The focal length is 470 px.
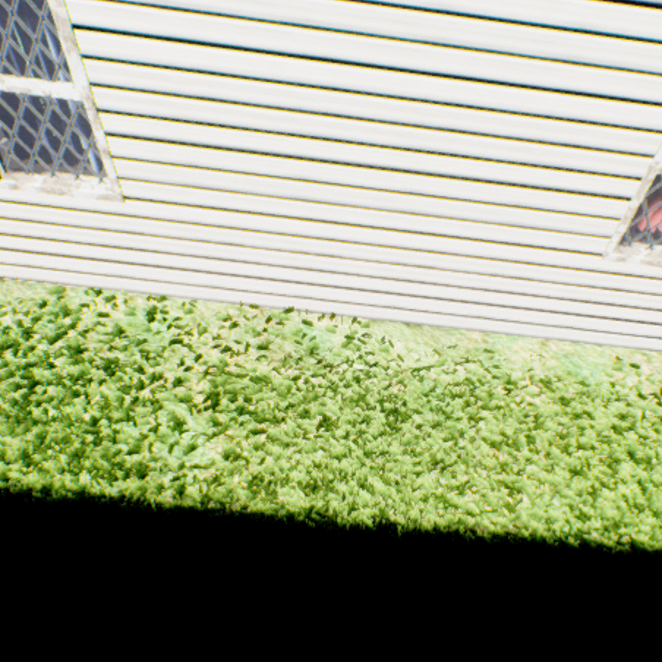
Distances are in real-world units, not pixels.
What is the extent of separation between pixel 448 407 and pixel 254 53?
9.49 feet

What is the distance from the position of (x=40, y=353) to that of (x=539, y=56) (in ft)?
14.0

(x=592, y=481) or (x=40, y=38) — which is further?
(x=40, y=38)

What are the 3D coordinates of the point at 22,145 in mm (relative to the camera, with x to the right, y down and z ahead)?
(-2571, -1547, 4320)

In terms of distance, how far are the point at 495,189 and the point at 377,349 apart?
169cm

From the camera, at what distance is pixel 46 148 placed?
14.0 feet

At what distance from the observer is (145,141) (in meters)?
3.70

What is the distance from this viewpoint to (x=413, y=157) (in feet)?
11.4

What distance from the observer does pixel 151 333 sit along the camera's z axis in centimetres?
435

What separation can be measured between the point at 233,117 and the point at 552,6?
2.16 metres

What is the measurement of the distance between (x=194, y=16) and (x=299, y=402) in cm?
267

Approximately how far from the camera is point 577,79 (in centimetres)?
298

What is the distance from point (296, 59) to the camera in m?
3.17

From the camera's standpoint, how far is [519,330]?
4.45 metres

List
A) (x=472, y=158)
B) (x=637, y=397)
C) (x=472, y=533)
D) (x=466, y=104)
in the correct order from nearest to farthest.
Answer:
(x=472, y=533), (x=466, y=104), (x=472, y=158), (x=637, y=397)

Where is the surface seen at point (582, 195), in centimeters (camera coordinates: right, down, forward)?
(193, -103, 347)

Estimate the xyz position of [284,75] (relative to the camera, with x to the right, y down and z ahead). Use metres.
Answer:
(-0.29, -1.68, 3.24)

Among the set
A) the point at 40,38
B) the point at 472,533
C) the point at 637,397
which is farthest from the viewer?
the point at 637,397

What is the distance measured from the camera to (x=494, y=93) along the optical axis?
122 inches

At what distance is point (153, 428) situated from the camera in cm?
344

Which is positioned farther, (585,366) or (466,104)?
(585,366)

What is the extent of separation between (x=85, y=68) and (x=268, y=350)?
93.3 inches

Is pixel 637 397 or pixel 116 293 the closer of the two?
pixel 637 397
